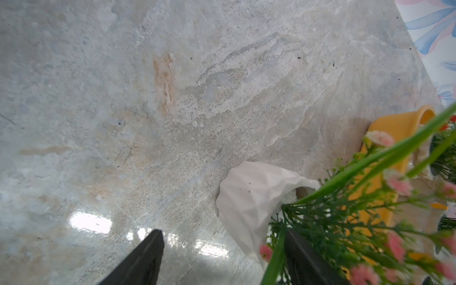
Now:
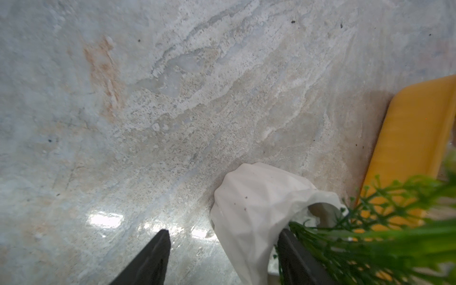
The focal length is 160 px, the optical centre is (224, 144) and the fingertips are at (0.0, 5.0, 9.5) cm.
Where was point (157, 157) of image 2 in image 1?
[192, 147]
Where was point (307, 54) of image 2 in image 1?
[308, 83]
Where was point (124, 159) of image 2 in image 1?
[169, 145]
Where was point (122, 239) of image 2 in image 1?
[159, 210]
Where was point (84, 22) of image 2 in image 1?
[156, 41]
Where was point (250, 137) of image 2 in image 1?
[262, 141]
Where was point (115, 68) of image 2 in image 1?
[172, 76]
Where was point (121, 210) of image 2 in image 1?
[161, 186]
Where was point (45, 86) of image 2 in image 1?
[123, 82]
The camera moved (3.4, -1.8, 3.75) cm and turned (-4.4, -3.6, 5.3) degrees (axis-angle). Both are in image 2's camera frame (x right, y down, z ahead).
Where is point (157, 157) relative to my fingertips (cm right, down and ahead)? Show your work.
In image 1: (192, 147)
Lens distortion: small
With the camera's turn undone = (192, 147) rotated by (4.4, 3.6, -5.3) degrees = (202, 137)
Disparity in x = 202 − 157 = 45 px
Pixels from centre = 202 − 224 = -22 px
Depth = (focal length × move right − pixels from centre × move ahead) / disparity = (160 × 3.4 − (-22) × 3.75) / 45 = (544 − (-82.5)) / 45 = 626.5 / 45 = 13.9 cm
Right of the camera ≈ -5.9 cm
Down from the camera ≈ 1.0 cm
Offset = (right, down, depth) − fingertips = (-5.9, 1.0, 13.9) − (0.0, 5.0, 9.5) = (-5.9, -4.0, 4.4) cm
If I closed now, would that point be between the fingertips? no
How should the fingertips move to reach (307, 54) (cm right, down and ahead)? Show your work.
In image 1: (308, 83)
Lens distortion: small
With the camera's turn undone = (308, 83) rotated by (4.4, 3.6, -5.3) degrees = (317, 57)
Disparity in x = 317 − 307 = 10 px
Pixels from centre = 317 − 224 = 93 px
Depth = (focal length × move right − pixels from centre × move ahead) / disparity = (160 × 3.4 − 93 × 3.75) / 10 = (544 − 348.75) / 10 = 195.25 / 10 = 19.5 cm
Right of the camera ≈ 10.2 cm
Down from the camera ≈ -10.3 cm
Offset = (right, down, depth) − fingertips = (10.2, -10.3, 19.5) − (0.0, 5.0, 9.5) = (10.2, -15.3, 10.0) cm
If I closed now, would that point be between the fingertips? no
